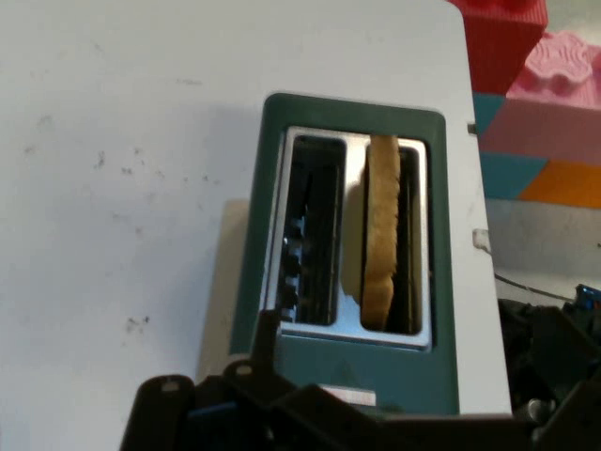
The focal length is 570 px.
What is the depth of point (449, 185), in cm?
55.5
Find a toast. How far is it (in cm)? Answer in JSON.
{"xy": [380, 230], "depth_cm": 28.6}
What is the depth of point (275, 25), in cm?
63.8
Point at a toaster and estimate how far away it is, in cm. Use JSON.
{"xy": [347, 377], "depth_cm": 29.6}
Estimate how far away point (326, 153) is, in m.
0.388
